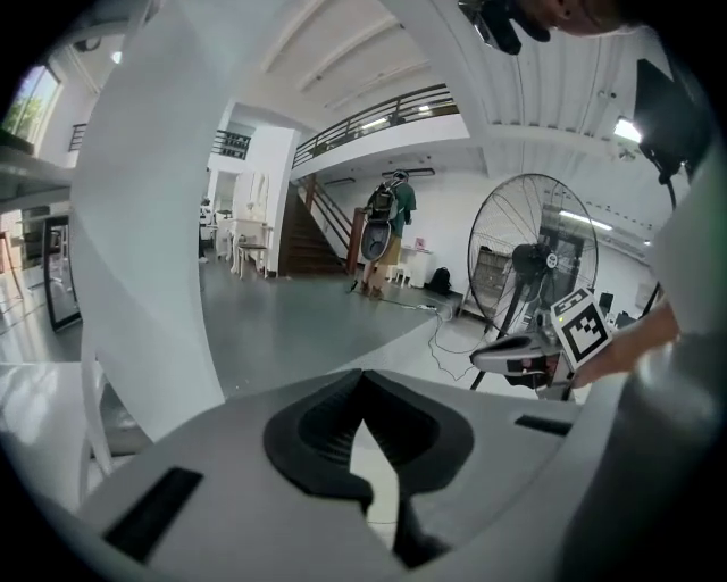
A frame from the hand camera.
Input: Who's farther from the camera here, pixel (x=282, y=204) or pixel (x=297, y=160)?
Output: Pixel (x=297, y=160)
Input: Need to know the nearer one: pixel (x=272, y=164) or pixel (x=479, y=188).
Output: Pixel (x=272, y=164)
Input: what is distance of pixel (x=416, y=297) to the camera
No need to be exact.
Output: 2.7 meters
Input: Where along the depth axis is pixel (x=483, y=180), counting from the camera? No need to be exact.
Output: 2.5 meters
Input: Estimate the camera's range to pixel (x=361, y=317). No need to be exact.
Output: 1.5 meters
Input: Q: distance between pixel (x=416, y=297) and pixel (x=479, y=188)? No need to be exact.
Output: 2.5 meters
